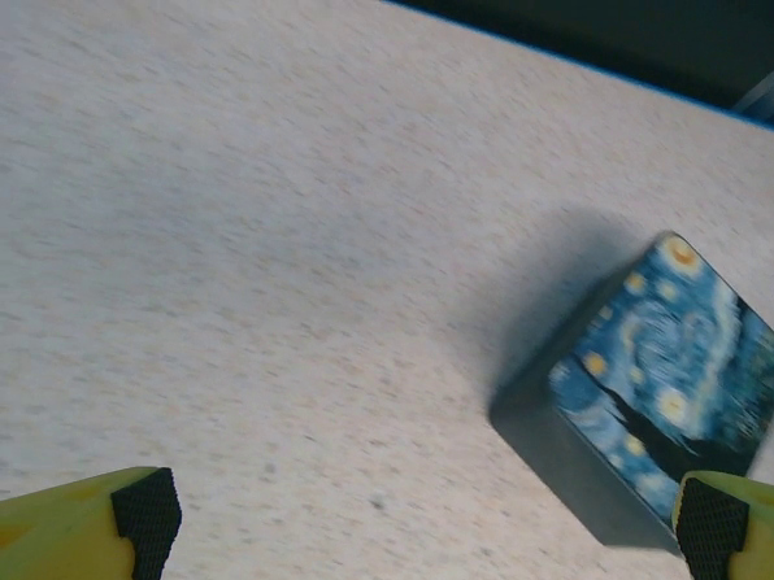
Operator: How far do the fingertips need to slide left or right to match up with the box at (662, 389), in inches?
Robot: It's 5.5 inches right.
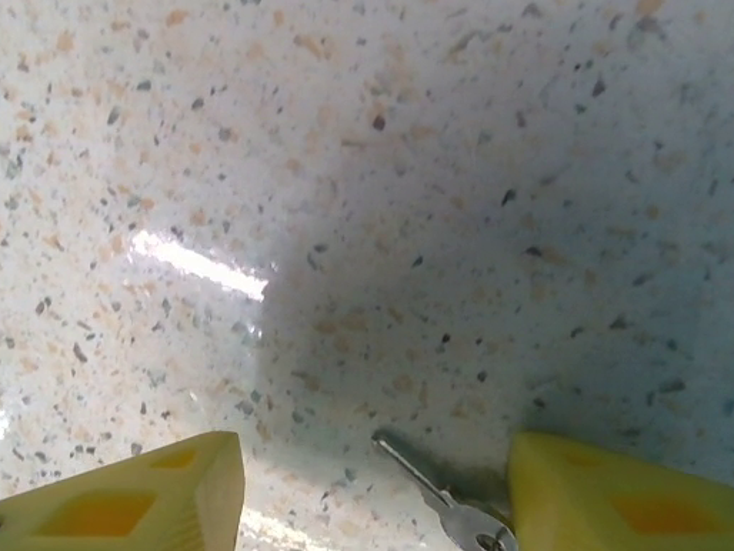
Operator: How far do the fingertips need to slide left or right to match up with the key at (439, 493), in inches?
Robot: It's 0.5 inches right.
